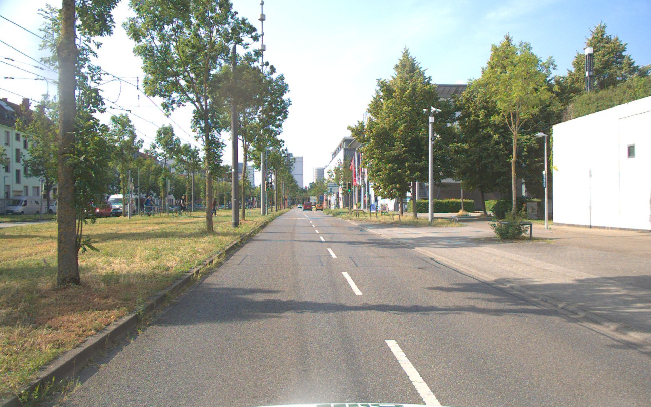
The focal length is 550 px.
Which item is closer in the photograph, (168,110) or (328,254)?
(328,254)

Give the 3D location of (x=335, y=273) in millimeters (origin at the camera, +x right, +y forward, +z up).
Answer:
(91, 11611, -1481)

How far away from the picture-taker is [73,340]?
207 inches

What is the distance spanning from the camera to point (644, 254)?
46.9 ft

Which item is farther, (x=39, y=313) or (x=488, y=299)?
(x=488, y=299)

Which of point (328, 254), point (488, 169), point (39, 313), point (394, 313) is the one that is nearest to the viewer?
point (39, 313)

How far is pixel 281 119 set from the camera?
35.3 meters

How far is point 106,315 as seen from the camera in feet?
21.1

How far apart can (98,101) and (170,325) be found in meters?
3.37

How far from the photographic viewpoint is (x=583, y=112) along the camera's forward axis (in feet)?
95.6

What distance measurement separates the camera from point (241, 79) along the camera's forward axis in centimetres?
2037

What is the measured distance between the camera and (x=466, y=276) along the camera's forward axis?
11684 mm

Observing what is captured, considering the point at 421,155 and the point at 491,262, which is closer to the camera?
the point at 491,262

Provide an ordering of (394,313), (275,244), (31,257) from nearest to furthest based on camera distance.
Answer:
(394,313) < (31,257) < (275,244)

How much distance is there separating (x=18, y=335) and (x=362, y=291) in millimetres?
5355

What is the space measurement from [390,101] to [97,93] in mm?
31329

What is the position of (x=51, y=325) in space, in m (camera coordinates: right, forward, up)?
(-3.00, 5.87, -1.28)

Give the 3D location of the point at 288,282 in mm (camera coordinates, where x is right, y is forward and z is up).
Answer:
(-817, 10421, -1489)

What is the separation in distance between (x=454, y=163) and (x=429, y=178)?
3040 mm

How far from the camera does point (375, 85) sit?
39319mm

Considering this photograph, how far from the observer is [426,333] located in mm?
6367

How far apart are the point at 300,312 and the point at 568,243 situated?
45.2ft

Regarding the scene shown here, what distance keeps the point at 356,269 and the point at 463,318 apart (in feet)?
17.2
